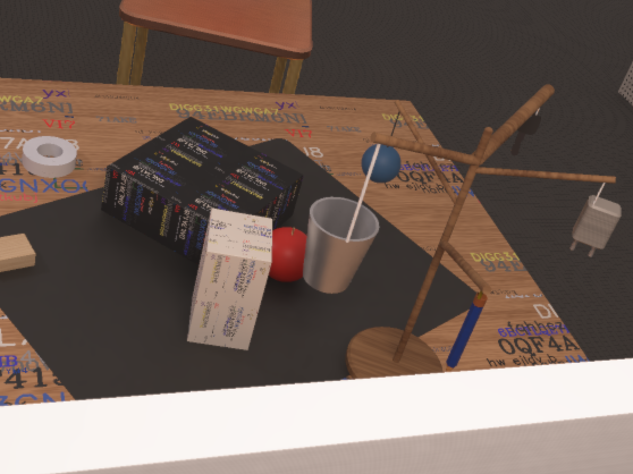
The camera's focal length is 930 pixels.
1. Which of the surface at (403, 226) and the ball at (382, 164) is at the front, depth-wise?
ball at (382, 164)
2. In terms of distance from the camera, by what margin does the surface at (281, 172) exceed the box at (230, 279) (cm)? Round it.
23
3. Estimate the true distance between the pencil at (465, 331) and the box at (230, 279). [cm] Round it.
26
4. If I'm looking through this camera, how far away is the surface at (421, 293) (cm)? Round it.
99
